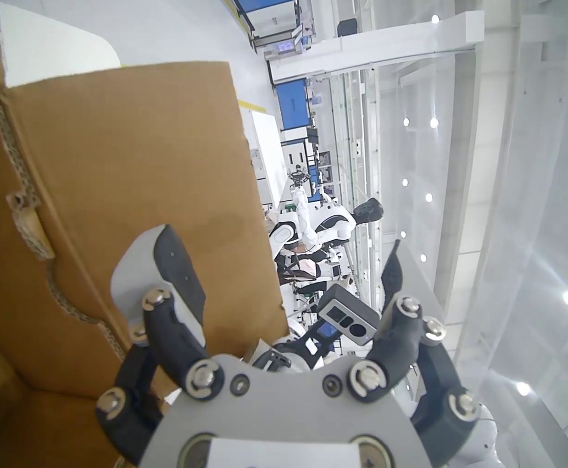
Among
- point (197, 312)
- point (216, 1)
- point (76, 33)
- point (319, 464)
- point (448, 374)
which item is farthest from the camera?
point (216, 1)

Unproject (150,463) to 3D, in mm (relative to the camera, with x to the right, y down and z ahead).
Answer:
(-31, 52, 46)

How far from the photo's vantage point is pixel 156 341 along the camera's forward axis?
68 millimetres

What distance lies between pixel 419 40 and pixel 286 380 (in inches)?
219.34

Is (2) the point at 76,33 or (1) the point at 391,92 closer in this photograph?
(2) the point at 76,33

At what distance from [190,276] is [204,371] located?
53 millimetres

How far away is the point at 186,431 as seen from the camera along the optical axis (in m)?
0.052

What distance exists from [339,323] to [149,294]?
0.693 feet

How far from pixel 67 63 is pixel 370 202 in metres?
1.877

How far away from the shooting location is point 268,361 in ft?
0.622

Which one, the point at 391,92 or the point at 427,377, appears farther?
the point at 391,92

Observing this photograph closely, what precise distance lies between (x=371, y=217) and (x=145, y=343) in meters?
1.931

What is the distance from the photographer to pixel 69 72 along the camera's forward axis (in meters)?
0.272

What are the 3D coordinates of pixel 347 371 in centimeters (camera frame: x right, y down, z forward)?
(1.8, 3.9, 6.1)

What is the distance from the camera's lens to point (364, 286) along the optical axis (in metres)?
6.212

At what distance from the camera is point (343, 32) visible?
4292 mm

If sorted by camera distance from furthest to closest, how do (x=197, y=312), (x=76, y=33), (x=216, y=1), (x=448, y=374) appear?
(x=216, y=1)
(x=76, y=33)
(x=197, y=312)
(x=448, y=374)

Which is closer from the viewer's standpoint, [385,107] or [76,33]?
[76,33]

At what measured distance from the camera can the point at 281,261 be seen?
2.664 meters

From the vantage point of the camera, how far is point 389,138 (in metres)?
5.167

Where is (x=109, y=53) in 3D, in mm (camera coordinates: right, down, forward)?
(-295, -304, 340)

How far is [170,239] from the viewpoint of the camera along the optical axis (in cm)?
10.1

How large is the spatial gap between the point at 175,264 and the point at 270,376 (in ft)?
0.205
